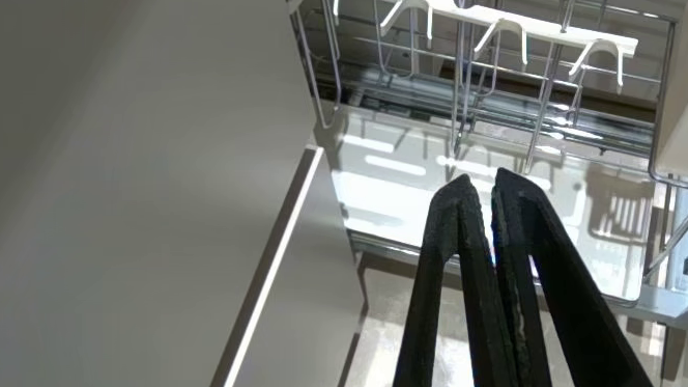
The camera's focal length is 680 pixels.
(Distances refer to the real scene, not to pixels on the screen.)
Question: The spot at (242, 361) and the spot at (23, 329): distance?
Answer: Approximately 0.208 m

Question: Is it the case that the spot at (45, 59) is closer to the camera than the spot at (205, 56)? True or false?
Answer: True

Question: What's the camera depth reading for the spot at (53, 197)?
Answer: Approximately 0.223 m

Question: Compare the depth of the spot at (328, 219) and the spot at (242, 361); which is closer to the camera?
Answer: The spot at (242, 361)

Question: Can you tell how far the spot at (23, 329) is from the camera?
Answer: Approximately 0.222 m

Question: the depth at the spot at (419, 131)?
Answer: Approximately 0.764 m

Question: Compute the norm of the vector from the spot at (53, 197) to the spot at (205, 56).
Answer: Approximately 0.104 m

